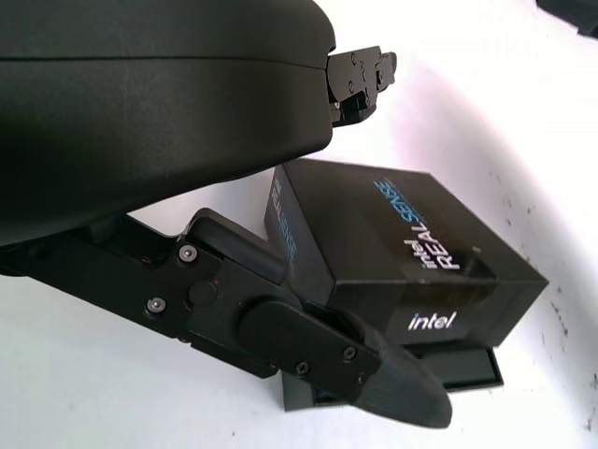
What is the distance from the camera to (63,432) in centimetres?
13.8

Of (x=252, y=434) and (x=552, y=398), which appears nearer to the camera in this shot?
(x=252, y=434)

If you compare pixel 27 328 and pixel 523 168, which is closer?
pixel 27 328

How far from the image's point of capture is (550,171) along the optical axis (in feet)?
1.120

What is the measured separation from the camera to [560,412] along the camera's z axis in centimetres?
21.0

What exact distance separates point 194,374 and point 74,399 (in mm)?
47

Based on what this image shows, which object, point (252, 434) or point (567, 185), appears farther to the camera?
point (567, 185)

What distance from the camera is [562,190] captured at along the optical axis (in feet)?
1.084

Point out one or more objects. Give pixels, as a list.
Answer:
- lid (392,242)

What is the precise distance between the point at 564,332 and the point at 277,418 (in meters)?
0.205

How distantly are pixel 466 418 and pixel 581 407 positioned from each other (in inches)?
3.36

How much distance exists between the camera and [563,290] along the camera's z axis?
0.865 feet

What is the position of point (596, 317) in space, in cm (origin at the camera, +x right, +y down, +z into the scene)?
(21.3, 6.9, 26.0)

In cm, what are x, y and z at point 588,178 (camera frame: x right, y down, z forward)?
(28.5, -4.3, 35.7)

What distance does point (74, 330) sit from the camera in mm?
157

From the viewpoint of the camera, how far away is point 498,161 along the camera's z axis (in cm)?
32.4

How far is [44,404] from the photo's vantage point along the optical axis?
0.141 meters

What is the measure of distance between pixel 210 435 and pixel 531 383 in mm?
185
